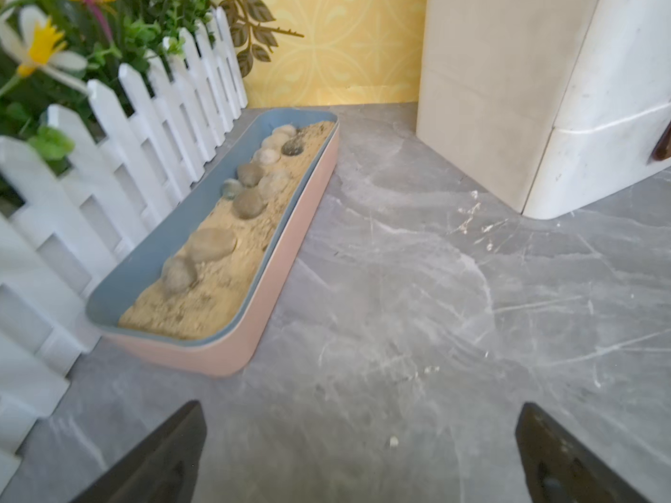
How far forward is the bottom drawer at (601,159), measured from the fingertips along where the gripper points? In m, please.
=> Something like 0.193 m.
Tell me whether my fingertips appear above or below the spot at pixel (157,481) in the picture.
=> The fingertips appear above the spot at pixel (157,481) in the picture.
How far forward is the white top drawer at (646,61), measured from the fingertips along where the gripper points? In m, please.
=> Something like 0.176 m.
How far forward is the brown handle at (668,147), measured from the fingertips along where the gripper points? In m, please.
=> Something like 0.219 m.
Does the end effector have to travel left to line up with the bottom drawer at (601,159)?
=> nope
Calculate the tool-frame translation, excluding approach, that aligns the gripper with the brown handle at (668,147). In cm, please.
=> It's 27.3 cm right and 2.9 cm up in the gripper's frame.
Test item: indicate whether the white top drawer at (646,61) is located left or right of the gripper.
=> Right, that's it.
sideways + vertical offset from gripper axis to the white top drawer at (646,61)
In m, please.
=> It's 0.193 m right and 0.092 m up.
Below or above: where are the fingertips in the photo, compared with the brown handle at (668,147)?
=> In the photo, the fingertips are below the brown handle at (668,147).
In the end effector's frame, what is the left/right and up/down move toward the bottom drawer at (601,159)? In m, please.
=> You'd move 0.197 m right and 0.026 m up.
